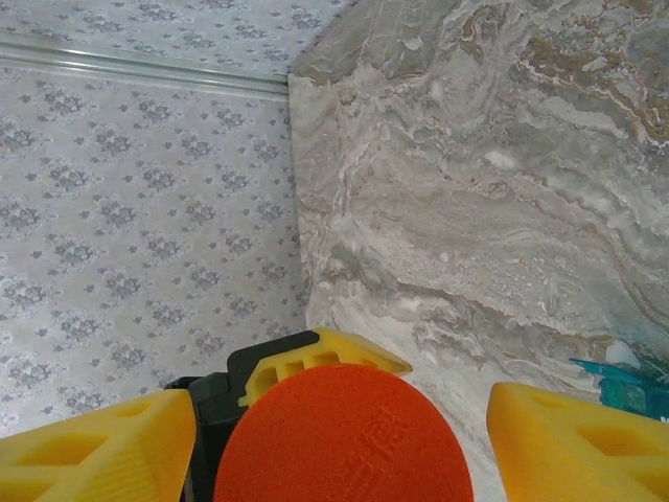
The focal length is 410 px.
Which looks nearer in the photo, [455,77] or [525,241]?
[525,241]

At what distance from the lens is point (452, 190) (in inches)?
16.15

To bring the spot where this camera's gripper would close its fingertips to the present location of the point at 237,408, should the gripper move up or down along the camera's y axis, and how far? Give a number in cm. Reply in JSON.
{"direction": "down", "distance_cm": 2.5}

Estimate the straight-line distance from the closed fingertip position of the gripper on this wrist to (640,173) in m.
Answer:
0.276

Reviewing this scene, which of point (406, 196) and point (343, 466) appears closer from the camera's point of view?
point (343, 466)

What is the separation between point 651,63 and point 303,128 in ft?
1.691

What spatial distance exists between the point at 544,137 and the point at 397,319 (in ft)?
0.878

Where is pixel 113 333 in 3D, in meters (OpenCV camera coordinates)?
(-0.356, 0.131, 0.648)

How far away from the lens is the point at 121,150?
662 millimetres

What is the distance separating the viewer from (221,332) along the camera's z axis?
73.1 centimetres

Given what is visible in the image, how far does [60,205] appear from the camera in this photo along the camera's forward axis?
0.619m

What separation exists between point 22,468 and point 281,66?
0.767 m

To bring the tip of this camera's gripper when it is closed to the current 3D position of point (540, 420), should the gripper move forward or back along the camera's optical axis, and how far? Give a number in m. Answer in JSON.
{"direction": "back", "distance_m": 0.022}

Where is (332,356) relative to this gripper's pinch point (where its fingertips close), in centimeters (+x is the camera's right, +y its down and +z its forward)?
(-0.2, 0.5, 6.5)

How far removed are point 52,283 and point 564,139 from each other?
0.688m

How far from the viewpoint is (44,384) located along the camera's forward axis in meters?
0.602

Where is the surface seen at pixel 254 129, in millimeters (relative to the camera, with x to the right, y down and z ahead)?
(-154, -232, 772)

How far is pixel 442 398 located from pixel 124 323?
0.507m

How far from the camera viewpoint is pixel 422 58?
433 millimetres

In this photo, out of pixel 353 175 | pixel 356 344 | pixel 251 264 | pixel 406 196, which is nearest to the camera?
pixel 356 344

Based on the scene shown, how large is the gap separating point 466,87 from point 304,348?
0.328 meters

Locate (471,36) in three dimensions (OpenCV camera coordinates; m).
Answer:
(0.126, -0.200, 0.375)

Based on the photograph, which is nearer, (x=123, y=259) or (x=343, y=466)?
(x=343, y=466)

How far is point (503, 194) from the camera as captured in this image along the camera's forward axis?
0.359 metres

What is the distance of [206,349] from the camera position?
0.717 m

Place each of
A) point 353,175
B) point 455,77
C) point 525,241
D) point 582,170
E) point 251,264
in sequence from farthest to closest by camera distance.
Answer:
point 251,264 > point 353,175 > point 455,77 > point 525,241 > point 582,170

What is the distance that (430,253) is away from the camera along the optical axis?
44.5 centimetres
